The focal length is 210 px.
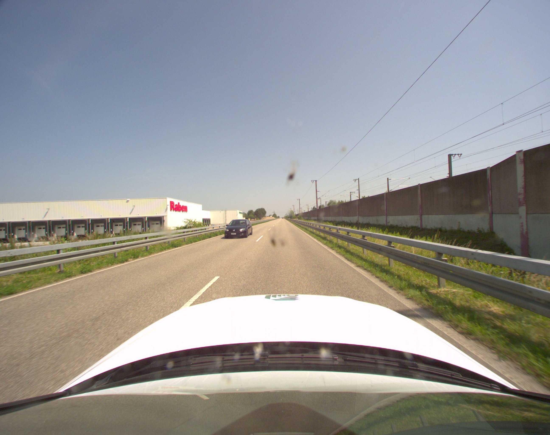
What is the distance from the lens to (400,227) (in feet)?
57.4

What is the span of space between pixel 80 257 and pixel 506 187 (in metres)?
16.0

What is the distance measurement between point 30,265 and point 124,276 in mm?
2179

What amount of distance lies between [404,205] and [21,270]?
67.6 ft

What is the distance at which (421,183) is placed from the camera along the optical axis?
1487 centimetres

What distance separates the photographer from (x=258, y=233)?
19.8 meters

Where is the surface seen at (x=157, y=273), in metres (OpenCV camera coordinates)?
(-3.53, 1.62, 5.97)

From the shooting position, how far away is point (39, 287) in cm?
480

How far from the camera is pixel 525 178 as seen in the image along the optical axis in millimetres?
7257

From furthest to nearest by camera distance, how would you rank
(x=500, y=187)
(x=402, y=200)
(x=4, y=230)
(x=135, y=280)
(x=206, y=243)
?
(x=4, y=230), (x=402, y=200), (x=206, y=243), (x=500, y=187), (x=135, y=280)

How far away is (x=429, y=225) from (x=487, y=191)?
445 cm

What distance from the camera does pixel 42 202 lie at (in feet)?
148

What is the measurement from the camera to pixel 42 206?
148 ft

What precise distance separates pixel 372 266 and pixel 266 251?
4.76m

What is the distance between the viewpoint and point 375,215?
2230 cm

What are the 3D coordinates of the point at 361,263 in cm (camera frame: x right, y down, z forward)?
(250, 142, 624)

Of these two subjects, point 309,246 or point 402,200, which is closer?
point 309,246

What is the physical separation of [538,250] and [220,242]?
1385 centimetres

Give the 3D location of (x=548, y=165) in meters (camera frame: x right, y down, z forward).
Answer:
(8.67, -1.60, 6.61)

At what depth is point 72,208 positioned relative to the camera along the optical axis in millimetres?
45459

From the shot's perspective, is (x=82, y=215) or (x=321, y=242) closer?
(x=321, y=242)

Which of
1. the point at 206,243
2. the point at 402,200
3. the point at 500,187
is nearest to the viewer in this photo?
the point at 500,187

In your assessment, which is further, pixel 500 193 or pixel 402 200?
pixel 402 200
